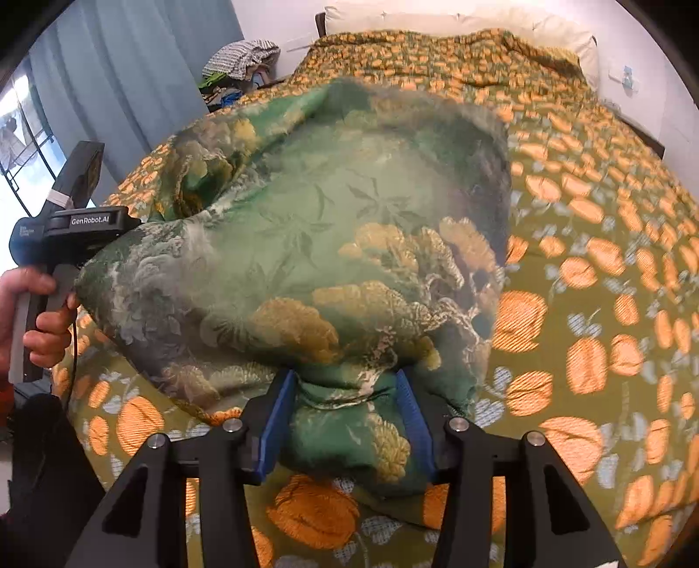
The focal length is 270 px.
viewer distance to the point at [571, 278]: 6.0 inches
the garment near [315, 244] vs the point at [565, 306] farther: the point at [565, 306]
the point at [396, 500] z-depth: 4.3 inches
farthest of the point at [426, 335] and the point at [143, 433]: the point at [143, 433]
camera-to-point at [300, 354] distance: 4.0 inches
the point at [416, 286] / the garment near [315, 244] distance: 1.7 inches
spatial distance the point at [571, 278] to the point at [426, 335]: 6.2 inches
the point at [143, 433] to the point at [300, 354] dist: 6.0 inches
